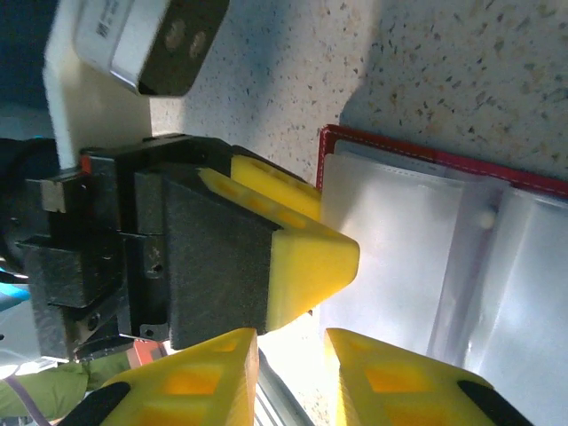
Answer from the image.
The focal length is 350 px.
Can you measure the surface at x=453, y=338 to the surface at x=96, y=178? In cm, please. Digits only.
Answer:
12.6
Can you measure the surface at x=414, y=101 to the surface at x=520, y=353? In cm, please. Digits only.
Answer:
8.7
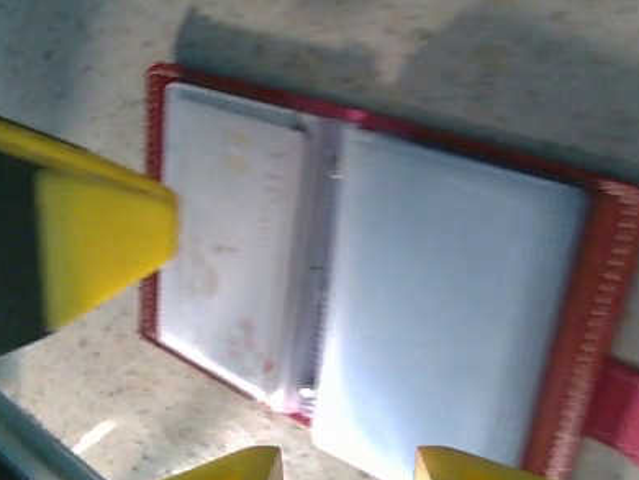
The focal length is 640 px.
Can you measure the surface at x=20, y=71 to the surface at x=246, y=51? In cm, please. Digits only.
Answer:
13.3
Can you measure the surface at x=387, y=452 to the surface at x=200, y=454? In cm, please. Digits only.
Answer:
10.4
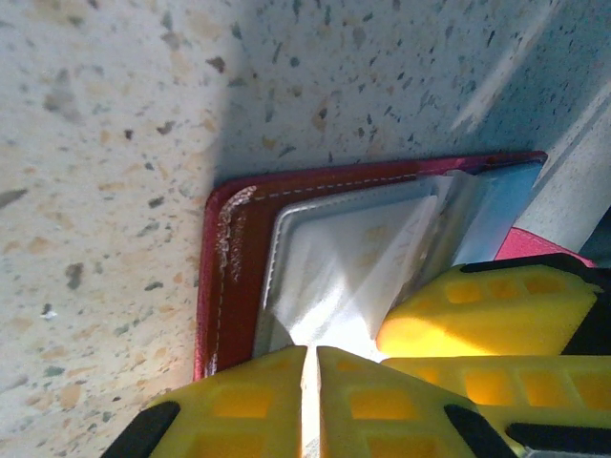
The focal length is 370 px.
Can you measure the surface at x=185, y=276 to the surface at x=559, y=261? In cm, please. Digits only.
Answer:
12.1
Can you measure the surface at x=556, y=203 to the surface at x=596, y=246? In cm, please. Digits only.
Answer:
41.2
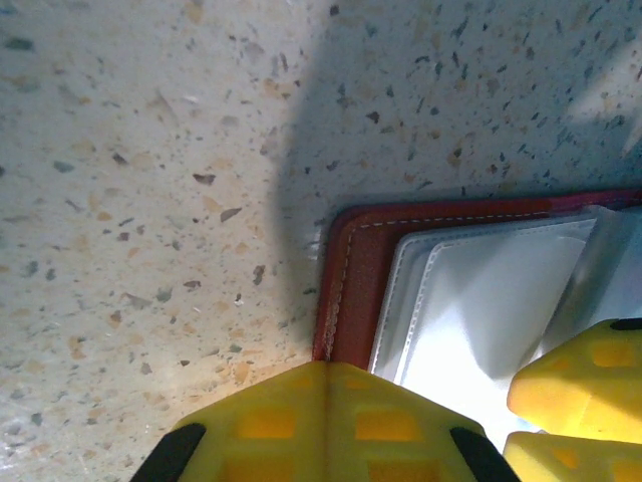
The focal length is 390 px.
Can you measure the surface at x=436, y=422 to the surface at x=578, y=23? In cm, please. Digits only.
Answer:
8.3
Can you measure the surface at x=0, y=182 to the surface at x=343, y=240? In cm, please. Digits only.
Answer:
5.4
